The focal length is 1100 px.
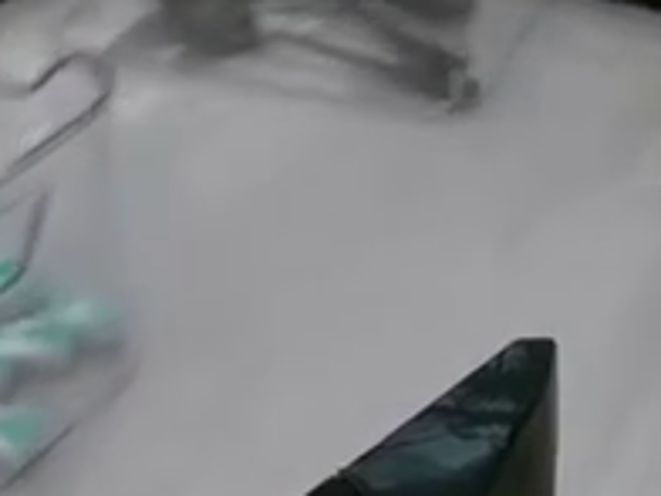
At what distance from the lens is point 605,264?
419 mm

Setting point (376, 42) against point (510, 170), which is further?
point (376, 42)

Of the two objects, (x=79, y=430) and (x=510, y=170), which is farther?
(x=510, y=170)

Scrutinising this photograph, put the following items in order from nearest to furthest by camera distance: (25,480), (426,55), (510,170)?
(25,480), (510,170), (426,55)

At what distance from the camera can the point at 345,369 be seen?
39.0cm

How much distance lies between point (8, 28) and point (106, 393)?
27.6 centimetres

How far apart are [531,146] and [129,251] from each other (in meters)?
0.173

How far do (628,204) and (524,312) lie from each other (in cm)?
8.2

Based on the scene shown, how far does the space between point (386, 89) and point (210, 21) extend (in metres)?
0.104

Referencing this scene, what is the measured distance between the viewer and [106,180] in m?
0.494

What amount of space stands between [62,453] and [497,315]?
0.492 ft

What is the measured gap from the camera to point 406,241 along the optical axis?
443mm

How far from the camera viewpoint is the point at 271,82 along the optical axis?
54.5 cm

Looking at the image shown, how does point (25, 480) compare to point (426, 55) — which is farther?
point (426, 55)

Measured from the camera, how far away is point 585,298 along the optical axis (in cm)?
40.6

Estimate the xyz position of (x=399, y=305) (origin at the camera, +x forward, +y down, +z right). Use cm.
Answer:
(41.4, 2.1, 2.7)

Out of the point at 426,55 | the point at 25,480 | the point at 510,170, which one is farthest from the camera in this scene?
the point at 426,55

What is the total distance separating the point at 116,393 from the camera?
0.394 meters

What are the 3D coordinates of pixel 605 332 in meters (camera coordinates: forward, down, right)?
(0.390, 0.031, 0.099)

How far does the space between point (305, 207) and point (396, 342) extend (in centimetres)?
9.2

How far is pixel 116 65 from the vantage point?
56.7 centimetres

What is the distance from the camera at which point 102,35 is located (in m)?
0.591

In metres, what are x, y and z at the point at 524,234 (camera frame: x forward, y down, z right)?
(0.440, -0.005, 0.078)
